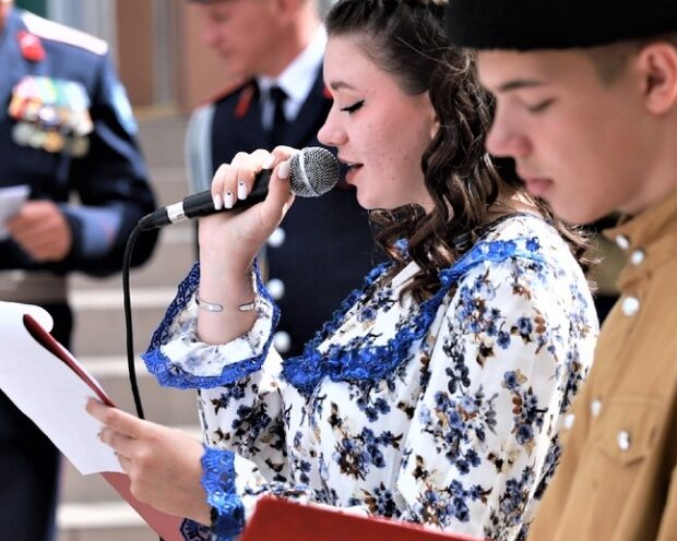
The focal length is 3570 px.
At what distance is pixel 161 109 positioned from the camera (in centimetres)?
1559

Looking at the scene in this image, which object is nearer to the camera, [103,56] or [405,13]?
[405,13]

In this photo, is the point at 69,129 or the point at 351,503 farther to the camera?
the point at 69,129

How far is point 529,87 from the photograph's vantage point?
10.1 ft

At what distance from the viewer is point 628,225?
10.4 ft

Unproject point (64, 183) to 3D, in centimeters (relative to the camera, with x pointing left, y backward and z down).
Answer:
(62, -816, -20)

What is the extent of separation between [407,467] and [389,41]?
66 cm

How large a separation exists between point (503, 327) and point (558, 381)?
0.28 ft

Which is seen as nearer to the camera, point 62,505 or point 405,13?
point 405,13

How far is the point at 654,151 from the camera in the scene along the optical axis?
3074mm

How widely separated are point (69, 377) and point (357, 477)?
0.37 m

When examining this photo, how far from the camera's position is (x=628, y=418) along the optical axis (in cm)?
300

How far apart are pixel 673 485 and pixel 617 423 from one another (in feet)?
0.51

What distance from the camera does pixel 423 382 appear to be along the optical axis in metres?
4.25

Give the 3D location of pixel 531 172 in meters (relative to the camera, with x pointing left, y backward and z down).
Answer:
(-0.17, -3.18, -0.09)

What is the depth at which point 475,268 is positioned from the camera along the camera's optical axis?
416 cm

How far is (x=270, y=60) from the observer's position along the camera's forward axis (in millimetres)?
8425

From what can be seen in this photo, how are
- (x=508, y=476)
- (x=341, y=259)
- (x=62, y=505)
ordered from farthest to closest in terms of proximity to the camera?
(x=62, y=505) > (x=341, y=259) > (x=508, y=476)

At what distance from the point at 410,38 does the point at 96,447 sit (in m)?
0.65

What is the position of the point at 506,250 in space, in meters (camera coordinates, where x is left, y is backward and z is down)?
(-0.20, -4.17, -0.02)

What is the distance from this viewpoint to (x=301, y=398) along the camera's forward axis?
4.59m

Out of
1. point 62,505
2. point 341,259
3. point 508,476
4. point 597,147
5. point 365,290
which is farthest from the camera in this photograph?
point 62,505

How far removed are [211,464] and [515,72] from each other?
1.15 metres
